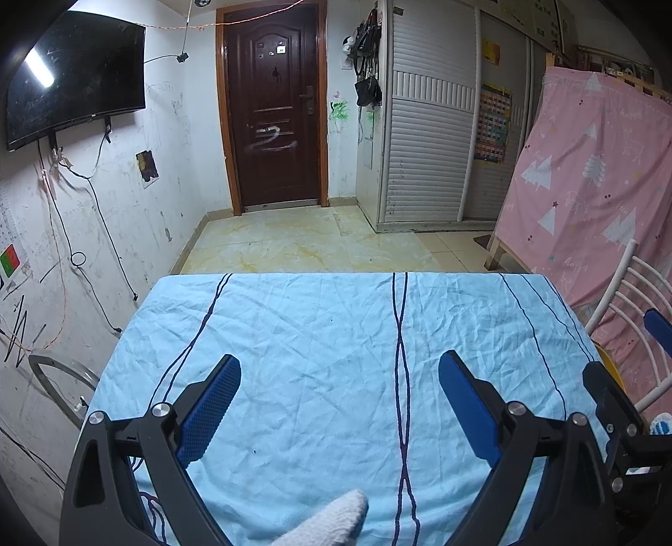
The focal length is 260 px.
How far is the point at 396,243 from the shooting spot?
183.9cm

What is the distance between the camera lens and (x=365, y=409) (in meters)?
0.18

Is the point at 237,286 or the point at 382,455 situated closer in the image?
the point at 382,455

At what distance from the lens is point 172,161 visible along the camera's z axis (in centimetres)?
143.0

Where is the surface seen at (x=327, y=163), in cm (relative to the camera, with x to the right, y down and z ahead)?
(-8.9, -109.9, 211.3)

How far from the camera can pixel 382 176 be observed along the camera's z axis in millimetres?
1666

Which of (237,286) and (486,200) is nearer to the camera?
(237,286)

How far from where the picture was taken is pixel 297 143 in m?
1.99

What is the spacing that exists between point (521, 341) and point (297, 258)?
5.115ft

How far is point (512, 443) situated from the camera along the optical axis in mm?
50

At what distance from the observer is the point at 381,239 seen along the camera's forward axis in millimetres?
1887

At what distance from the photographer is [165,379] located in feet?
0.62

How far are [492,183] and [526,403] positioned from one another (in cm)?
228.2

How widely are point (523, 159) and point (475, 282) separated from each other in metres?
1.46

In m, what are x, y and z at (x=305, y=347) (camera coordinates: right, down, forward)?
(-0.029, 0.056, 0.230)

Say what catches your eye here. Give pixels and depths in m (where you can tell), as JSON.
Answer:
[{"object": "dark door", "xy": [273, 109], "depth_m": 1.765}, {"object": "wrinkled light-blue cloth", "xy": [318, 336], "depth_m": 0.240}, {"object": "white fleecy sleeve", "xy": [331, 521]}, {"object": "white wardrobe", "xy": [432, 125], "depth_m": 1.457}, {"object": "television", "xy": [75, 75]}]

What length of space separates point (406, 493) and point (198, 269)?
1.82 metres

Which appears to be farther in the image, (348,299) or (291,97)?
(291,97)
